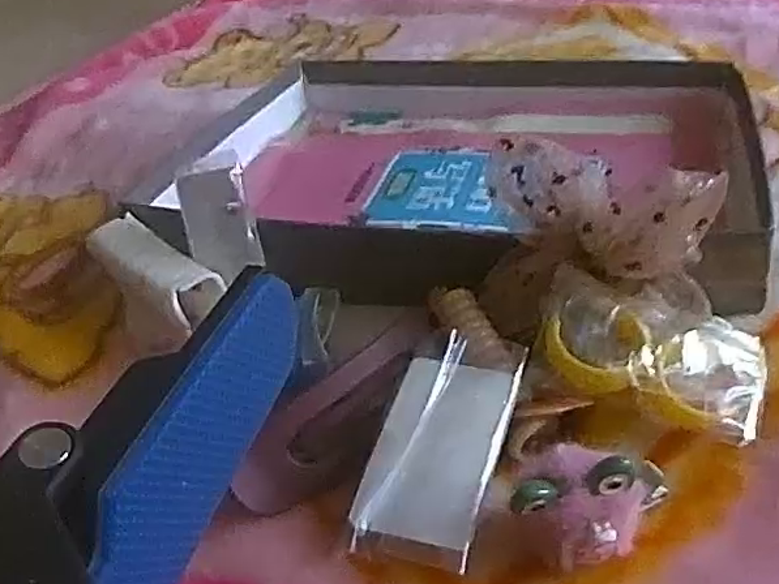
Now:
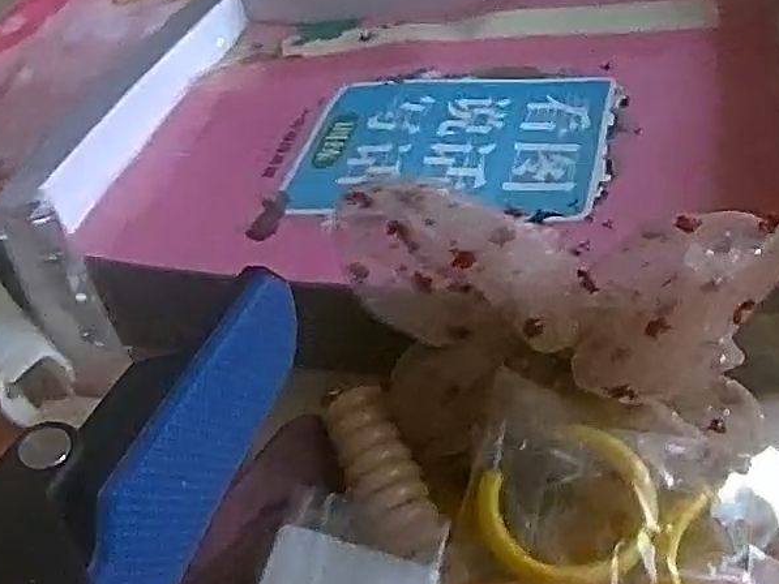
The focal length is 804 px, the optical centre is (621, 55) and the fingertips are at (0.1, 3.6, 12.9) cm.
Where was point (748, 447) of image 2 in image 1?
[700, 319]
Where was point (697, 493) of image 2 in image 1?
[672, 338]
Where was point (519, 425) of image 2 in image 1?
[572, 293]
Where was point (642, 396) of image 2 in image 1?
[644, 278]
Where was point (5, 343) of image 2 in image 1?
[171, 269]
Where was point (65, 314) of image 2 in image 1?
[228, 249]
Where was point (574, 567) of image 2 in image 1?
[607, 366]
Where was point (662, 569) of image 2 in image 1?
[656, 371]
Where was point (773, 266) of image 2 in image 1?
[720, 192]
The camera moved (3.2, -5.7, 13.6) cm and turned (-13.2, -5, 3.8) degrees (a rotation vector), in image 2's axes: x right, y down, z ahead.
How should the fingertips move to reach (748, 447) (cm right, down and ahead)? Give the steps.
Match in image 1: (700, 319)
Lens distortion: noticeable, but triangulation still works here
Without the rotation = (700, 319) rotated by (13.2, 5, -3.8) degrees = (777, 119)
Parallax in y = 119 - 447 = -328 px
Pixels from centre = 119 - 55 = 64 px
Depth = (focal length × move down - pixels from centre × move ahead) / parallax = (804 × (-5.7) - 64 × 13.6) / (-328) = (-4582.8 - 870.4) / (-328) = -5453.2 / (-328) = 16.6 cm
Right of the camera ≈ 2.9 cm
Down from the camera ≈ 9.0 cm
From the fingertips = (right, down, depth) - fingertips = (2.9, 9.0, 16.6) - (0.1, 3.6, 12.9) = (2.8, 5.4, 3.7) cm
Is that point where the fingertips would close? no
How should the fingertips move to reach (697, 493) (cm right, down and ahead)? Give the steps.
Match in image 1: (672, 338)
Lens distortion: too large to triangulate
Depth by eye ≈ 14.9 cm
Right of the camera ≈ 1.6 cm
Down from the camera ≈ 9.1 cm
From the fingertips = (right, down, depth) - fingertips = (1.6, 9.1, 14.9) - (0.1, 3.6, 12.9) = (1.5, 5.5, 2.0) cm
Is that point where the fingertips would close? no
